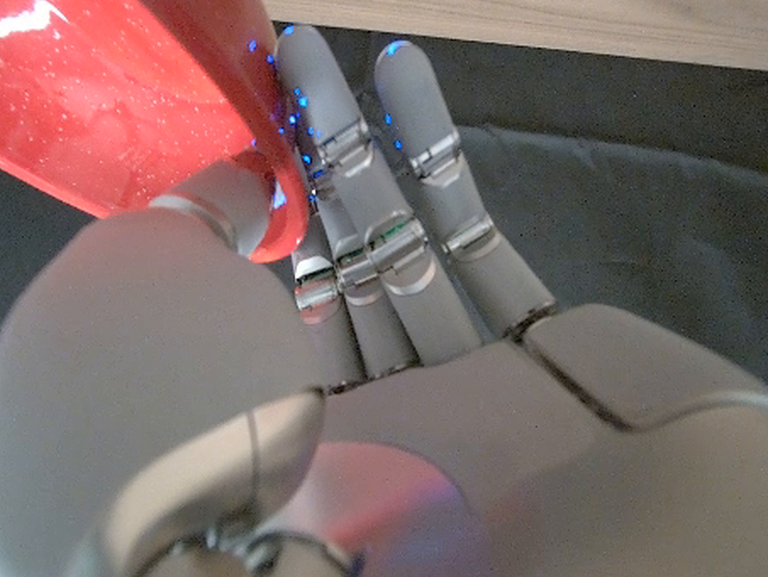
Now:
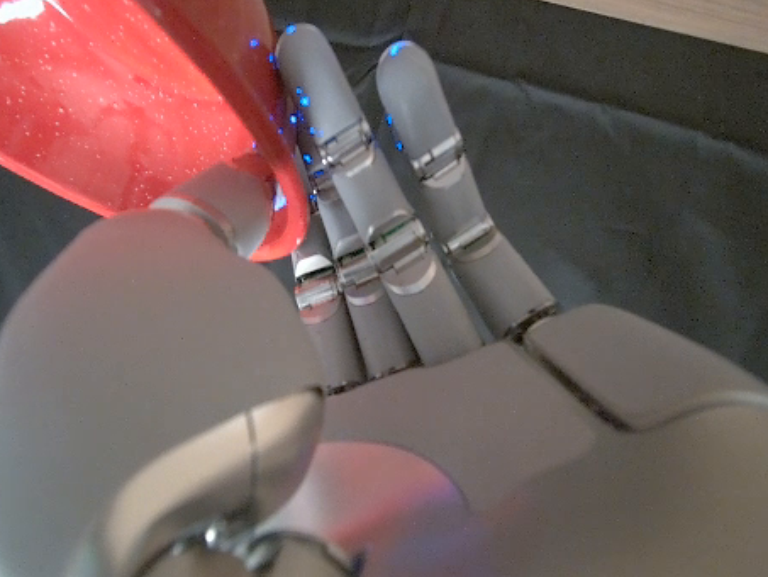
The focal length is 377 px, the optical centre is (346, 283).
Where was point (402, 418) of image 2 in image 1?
moved
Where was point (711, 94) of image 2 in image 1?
[686, 114]
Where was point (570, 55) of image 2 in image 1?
[538, 92]
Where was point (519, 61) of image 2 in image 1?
[487, 105]
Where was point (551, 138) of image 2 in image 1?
[531, 177]
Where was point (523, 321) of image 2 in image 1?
on the gripper
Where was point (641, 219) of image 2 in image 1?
[637, 248]
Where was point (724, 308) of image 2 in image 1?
[738, 328]
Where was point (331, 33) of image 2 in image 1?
hidden
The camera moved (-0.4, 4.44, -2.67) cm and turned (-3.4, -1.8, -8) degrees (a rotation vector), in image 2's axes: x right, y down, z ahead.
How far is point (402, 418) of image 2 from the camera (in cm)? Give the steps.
Same point in image 1: it moved, so can't triangulate
Estimated depth ~ 7.0 cm
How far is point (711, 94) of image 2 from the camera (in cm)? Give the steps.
Same point in image 1: (686, 114)
Lens distortion: small, but non-square pixels can throw off triangulation
Estimated depth ~ 33.6 cm
